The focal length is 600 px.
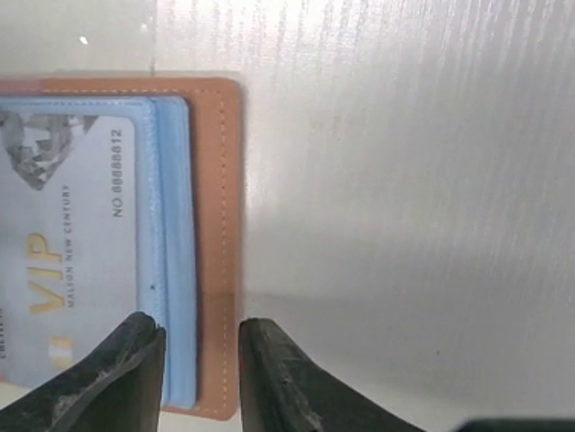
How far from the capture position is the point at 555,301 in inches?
6.46

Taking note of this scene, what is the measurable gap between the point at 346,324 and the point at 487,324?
0.037 m

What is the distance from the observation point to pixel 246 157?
16.9cm

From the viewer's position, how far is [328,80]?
0.526 ft

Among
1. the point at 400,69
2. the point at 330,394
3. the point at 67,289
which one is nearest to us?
the point at 330,394

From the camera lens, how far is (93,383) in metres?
0.091

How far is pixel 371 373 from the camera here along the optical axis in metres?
0.177

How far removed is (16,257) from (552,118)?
15.4 centimetres

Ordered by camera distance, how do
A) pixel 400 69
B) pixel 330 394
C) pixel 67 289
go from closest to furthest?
1. pixel 330 394
2. pixel 400 69
3. pixel 67 289

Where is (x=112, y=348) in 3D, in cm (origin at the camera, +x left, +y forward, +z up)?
(3.3, 11.0, -2.5)

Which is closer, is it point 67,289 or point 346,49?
point 346,49

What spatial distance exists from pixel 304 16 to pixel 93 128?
6.5 centimetres

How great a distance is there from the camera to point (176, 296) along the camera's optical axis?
17.6 cm

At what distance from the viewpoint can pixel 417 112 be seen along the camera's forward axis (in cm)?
15.9

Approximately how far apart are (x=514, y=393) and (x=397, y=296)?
0.138 ft

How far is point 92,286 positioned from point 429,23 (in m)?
0.118

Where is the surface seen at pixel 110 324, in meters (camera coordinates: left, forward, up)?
(0.055, 0.179, -0.034)

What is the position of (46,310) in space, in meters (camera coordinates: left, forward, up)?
(0.077, 0.181, -0.030)

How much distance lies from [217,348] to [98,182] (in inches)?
2.44

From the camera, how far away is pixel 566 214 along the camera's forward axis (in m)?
0.159

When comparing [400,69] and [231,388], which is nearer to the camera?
[400,69]

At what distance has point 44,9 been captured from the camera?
16.8cm
